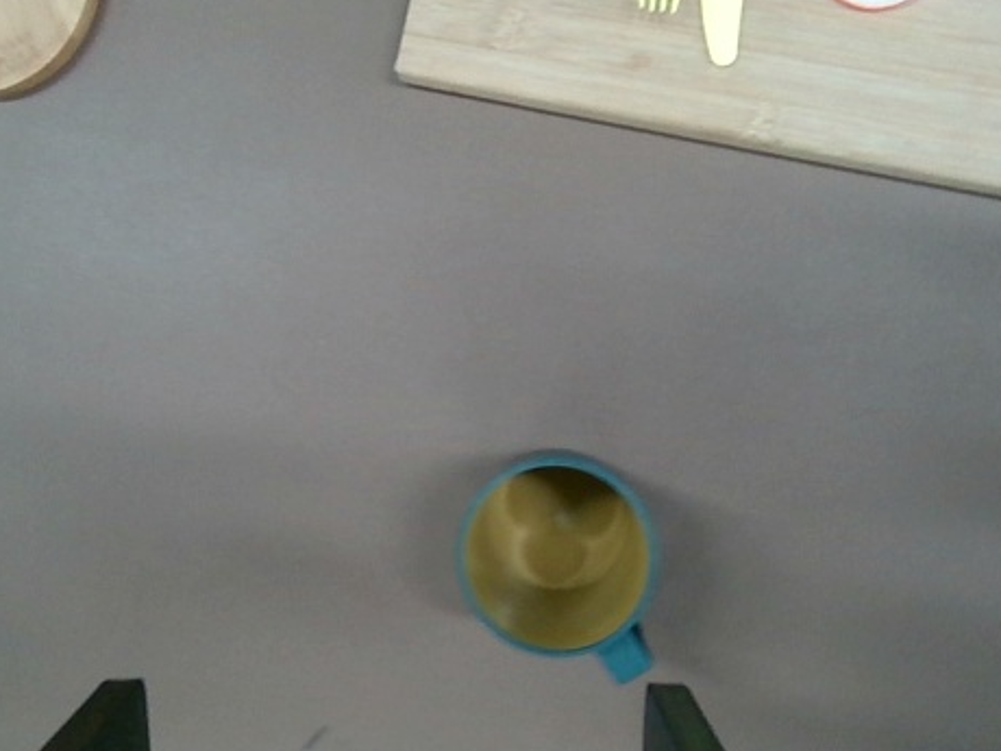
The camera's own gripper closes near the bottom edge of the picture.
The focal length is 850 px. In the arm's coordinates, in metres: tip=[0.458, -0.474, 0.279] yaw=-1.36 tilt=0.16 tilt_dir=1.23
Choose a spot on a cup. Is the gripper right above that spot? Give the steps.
Cup: pixel (555, 545)
Going straight down, the gripper lands at: (505, 527)
Error right in the image ≈ 0.026 m
Error up in the image ≈ -0.010 m
Image right, in the arm's axes = (cos(yaw), sin(yaw)) = (cos(-1.36), sin(-1.36)) = (0.209, -0.978)
Image up, in the arm's axes = (-sin(yaw), cos(yaw)) = (0.978, 0.209)
Move = error right × image right + error up × image up = 0.026 × (0.209, -0.978) + (-0.010) × (0.978, 0.209) = (-0.004, -0.028) m
New position = tip + move = (0.458, -0.474) + (-0.004, -0.028) = (0.454, -0.502) m
Distance to move = √((-0.004)² + (-0.028)²) = 0.028 m
Lined up (within 0.02 m)? 0.028 ≥ 0.02, so no
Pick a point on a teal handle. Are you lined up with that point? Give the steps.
Teal handle: pixel (627, 658)
Going straight down, the gripper lands at: (505, 527)
Error right in the image ≈ 0.059 m
Error up in the image ≈ -0.058 m
Image right, in the arm's axes = (cos(yaw), sin(yaw)) = (cos(-1.36), sin(-1.36)) = (0.209, -0.978)
Image up, in the arm's axes = (-sin(yaw), cos(yaw)) = (0.978, 0.209)
Move = error right × image right + error up × image up = 0.059 × (0.209, -0.978) + (-0.058) × (0.978, 0.209) = (-0.044, -0.070) m
New position = tip + move = (0.458, -0.474) + (-0.044, -0.070) = (0.414, -0.544) m
Distance to move = √((-0.044)² + (-0.070)²) = 0.083 m
Lined up (within 0.02 m)? 0.083 ≥ 0.02, so no
